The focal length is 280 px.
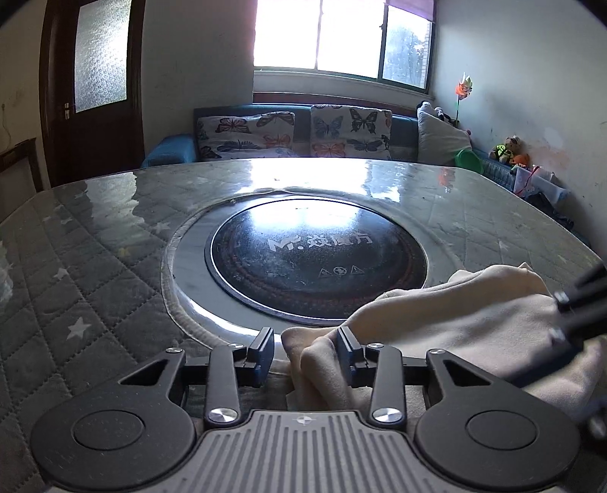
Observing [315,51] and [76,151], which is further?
[315,51]

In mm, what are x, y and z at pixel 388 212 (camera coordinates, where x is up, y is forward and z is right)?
(76, 375, 116)

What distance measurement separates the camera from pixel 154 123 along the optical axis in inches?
60.31

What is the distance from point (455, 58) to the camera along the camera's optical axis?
6.701ft

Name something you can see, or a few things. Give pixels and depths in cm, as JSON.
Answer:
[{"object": "cream cloth", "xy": [455, 314], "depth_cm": 18.5}, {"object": "round black hob", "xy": [314, 261], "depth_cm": 26.9}, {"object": "quilted table", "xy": [95, 265], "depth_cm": 23.0}]

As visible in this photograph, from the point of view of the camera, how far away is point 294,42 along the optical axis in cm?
203.5

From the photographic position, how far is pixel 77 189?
41.7 centimetres

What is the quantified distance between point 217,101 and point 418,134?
156.1 centimetres

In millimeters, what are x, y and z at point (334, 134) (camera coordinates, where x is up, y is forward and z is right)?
(887, 1737, 198)

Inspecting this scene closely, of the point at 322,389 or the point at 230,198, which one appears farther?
the point at 230,198

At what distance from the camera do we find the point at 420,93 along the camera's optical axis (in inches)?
99.61

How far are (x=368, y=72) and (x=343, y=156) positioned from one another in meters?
1.50

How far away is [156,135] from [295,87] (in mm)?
1327

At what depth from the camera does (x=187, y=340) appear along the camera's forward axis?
0.17 m

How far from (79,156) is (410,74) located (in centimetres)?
337.0

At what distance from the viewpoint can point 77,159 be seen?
1558 millimetres

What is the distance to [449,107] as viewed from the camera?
7.822ft

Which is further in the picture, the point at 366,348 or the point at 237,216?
the point at 237,216
